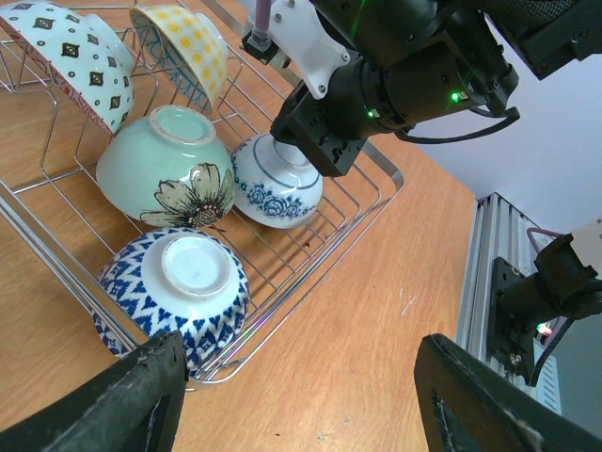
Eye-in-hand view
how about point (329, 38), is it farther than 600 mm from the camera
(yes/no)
No.

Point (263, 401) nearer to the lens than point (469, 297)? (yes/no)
Yes.

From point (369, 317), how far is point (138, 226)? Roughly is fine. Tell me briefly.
The distance from point (369, 317) to point (138, 226) is 258 mm.

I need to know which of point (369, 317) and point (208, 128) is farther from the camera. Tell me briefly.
Between point (369, 317) and point (208, 128), the one lying at greater depth is point (369, 317).

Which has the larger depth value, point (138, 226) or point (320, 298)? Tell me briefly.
Of point (138, 226) and point (320, 298), the one farther from the camera is point (320, 298).

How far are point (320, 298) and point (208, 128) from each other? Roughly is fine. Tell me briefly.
The real-world distance between point (320, 298) and point (208, 128) is approximately 205 mm.

